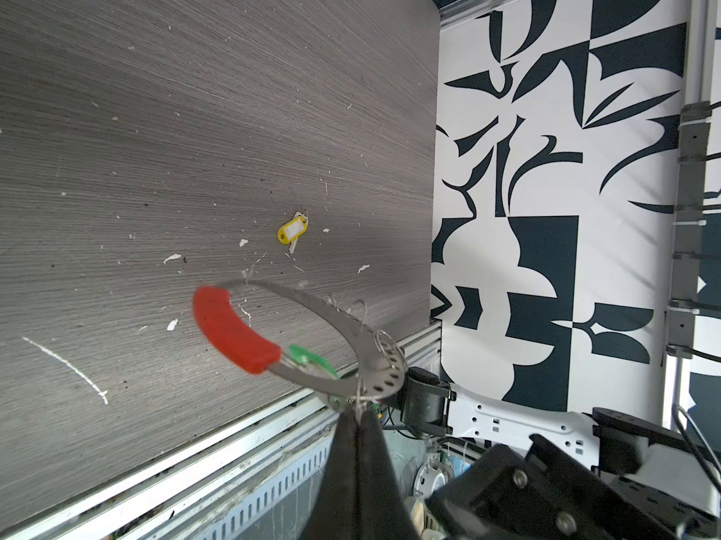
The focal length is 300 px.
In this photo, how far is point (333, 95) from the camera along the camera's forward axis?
1.439ft

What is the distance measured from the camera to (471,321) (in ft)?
2.545

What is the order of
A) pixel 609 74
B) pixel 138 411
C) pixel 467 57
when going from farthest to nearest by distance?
1. pixel 467 57
2. pixel 609 74
3. pixel 138 411

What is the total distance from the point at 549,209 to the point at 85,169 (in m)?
0.759

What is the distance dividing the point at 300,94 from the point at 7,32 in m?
0.262

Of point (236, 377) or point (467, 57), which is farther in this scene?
point (467, 57)

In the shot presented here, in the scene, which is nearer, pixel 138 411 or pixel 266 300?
pixel 138 411

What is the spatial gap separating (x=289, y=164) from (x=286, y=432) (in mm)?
336

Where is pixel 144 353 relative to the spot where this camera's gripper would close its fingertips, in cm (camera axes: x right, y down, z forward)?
(-19.3, 2.3, 17.7)

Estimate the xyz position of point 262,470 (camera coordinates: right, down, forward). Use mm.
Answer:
(-123, 234, 384)

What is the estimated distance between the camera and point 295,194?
0.397 m

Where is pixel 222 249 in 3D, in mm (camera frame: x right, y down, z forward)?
(-149, -21, 323)

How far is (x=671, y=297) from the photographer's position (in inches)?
21.19

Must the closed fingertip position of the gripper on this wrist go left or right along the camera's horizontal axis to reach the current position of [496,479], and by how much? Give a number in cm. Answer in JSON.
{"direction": "right", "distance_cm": 6.0}

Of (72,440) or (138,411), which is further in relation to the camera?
(138,411)

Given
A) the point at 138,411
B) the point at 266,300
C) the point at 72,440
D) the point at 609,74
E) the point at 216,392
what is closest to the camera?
the point at 72,440

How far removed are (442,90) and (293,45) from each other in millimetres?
531

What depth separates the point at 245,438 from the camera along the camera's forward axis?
36.2 centimetres

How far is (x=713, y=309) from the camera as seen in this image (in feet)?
1.697

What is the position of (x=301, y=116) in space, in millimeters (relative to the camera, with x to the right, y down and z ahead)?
(-79, -192, 394)

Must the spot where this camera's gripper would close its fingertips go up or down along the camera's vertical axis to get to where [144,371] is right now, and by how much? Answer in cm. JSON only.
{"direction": "down", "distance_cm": 3.8}

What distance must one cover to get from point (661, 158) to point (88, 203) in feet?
2.741

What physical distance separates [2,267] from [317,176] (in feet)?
1.034

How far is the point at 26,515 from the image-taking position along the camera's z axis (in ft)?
0.729

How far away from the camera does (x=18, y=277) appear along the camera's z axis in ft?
0.678

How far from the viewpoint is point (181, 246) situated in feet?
0.950

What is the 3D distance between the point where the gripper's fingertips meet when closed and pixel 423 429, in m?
0.423
